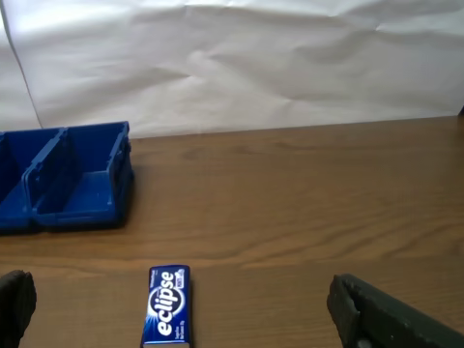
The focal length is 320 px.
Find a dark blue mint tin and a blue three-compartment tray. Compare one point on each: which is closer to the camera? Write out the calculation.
Dark blue mint tin: at (168, 313), depth ≈ 25.8 cm
Blue three-compartment tray: at (30, 173), depth ≈ 35.3 cm
Depths: 25.8 < 35.3
Answer: dark blue mint tin
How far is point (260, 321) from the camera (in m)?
0.267
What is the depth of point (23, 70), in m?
0.530
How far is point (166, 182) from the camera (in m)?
0.478
